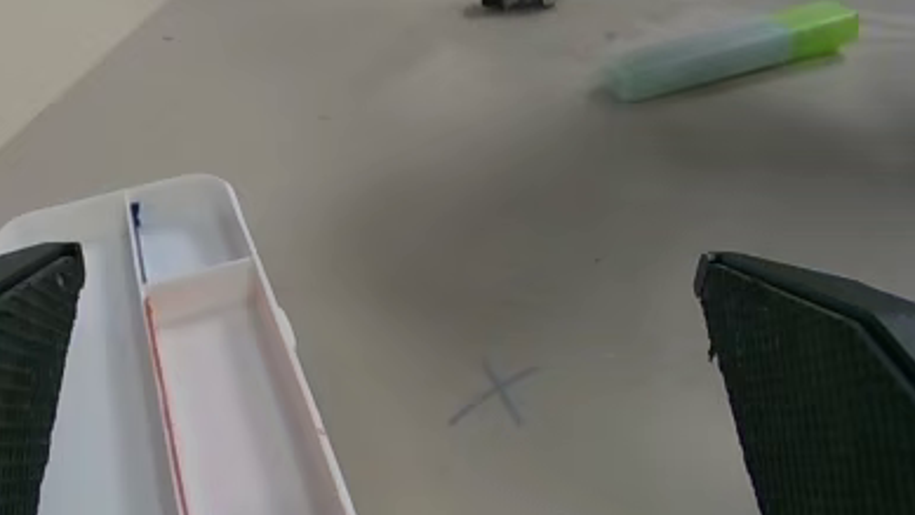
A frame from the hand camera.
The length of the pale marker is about 4.4 inches.
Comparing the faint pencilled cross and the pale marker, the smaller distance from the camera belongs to the faint pencilled cross.
